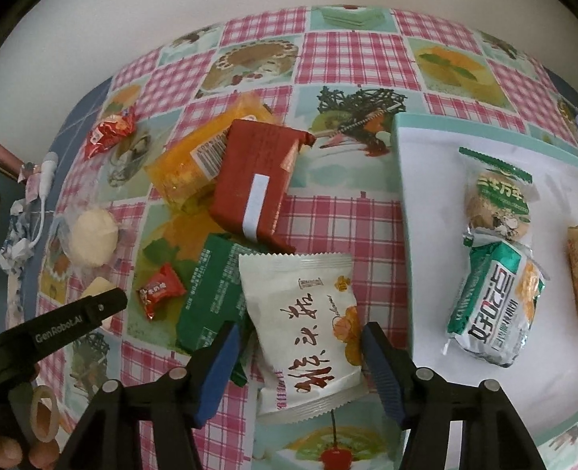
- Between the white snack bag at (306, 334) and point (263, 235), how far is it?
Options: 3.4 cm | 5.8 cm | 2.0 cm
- 5.8 cm
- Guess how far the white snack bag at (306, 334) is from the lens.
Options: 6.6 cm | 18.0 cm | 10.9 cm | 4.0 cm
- 10.9 cm
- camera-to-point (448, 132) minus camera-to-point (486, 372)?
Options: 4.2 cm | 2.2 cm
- 4.2 cm
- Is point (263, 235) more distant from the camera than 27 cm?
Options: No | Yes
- No
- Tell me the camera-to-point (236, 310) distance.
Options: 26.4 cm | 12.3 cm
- 12.3 cm
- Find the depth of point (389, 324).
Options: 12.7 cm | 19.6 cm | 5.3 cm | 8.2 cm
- 12.7 cm
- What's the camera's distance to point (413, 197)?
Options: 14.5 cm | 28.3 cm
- 14.5 cm
